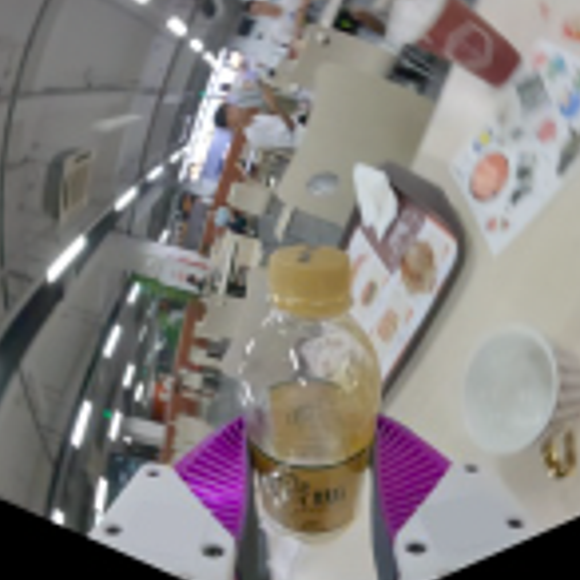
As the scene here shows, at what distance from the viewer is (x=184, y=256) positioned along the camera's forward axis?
21.671 feet

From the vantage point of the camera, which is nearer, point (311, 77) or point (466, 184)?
point (466, 184)

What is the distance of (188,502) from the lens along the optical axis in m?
0.078

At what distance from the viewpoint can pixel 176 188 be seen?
23.948 ft

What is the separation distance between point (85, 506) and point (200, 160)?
7.309 m

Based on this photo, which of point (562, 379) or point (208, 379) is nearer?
point (562, 379)

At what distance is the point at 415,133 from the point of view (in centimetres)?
64.5

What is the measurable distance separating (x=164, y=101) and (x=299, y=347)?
25.832 feet

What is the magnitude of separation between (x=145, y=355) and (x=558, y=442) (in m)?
7.994

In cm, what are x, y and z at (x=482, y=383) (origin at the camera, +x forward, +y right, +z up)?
(20.8, 13.2, -6.6)

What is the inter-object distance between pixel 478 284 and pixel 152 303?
25.985 ft

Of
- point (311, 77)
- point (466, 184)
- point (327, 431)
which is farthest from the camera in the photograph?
point (311, 77)

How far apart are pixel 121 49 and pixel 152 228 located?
13.735ft

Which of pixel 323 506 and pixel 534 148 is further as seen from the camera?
pixel 534 148

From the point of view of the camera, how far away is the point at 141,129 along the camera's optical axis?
5.884 metres

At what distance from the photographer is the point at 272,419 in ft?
0.347

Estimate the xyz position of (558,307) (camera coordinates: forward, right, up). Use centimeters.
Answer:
(19.8, 19.5, -1.4)

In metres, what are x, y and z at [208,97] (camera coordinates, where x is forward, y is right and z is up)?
(6.630, -1.849, 4.199)

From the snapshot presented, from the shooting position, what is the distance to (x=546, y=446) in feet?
0.461

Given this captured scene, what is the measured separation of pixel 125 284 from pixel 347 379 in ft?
25.825

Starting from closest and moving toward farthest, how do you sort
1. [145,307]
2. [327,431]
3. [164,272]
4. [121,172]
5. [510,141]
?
1. [327,431]
2. [510,141]
3. [121,172]
4. [164,272]
5. [145,307]

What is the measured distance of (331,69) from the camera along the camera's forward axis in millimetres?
627

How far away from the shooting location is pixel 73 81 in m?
3.076
